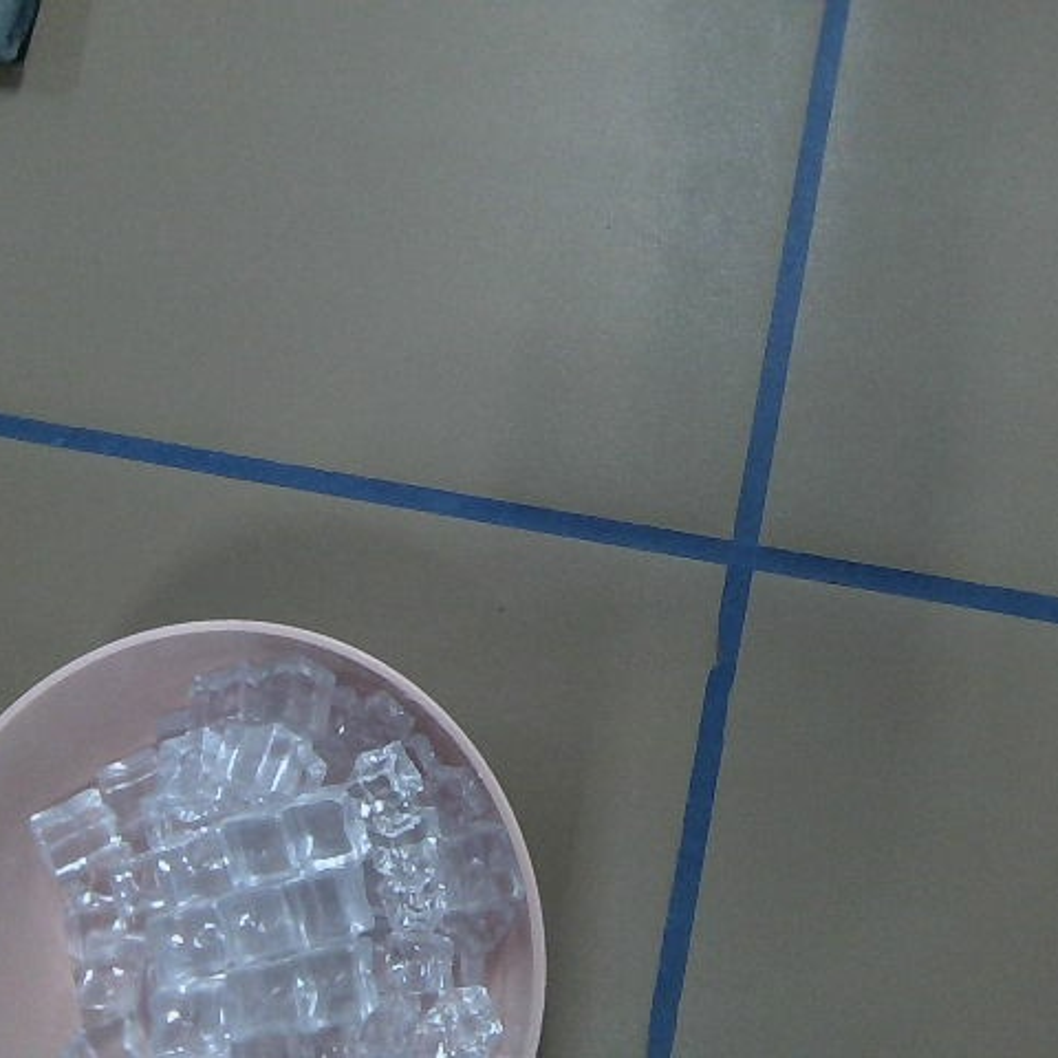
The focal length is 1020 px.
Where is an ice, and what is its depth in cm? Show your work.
Location: (327, 832)
Endpoints: (290, 841), (361, 817)
Span in pixels = sqrt((361 - 290)^2 + (841 - 817)^2) = 75 px
True span: about 2.5 cm
Distance = focal length * true span / span in pixels = 1020 * 2.5 / 75 = 34.0 cm
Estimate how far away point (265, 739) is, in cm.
34.3
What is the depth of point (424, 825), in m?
0.346
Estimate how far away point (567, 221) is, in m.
0.428
